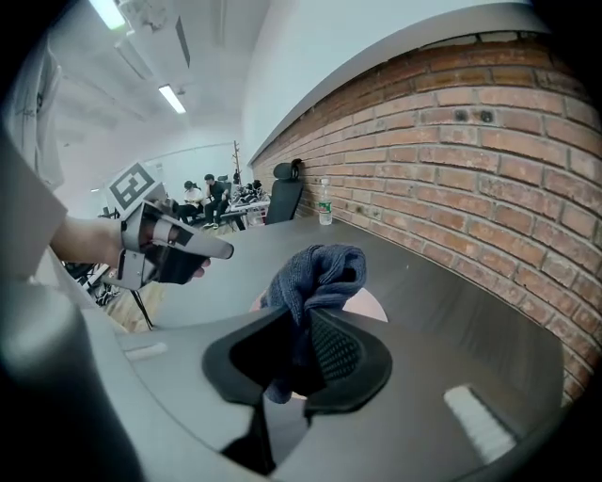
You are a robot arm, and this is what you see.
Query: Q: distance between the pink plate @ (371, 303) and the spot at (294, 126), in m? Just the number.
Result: 1.301
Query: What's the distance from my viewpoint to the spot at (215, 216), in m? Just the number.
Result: 3.117
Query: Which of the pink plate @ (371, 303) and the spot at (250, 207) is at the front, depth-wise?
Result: pink plate @ (371, 303)
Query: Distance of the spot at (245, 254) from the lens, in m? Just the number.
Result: 0.516
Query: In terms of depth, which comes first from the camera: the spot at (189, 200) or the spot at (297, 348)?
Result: spot at (297, 348)
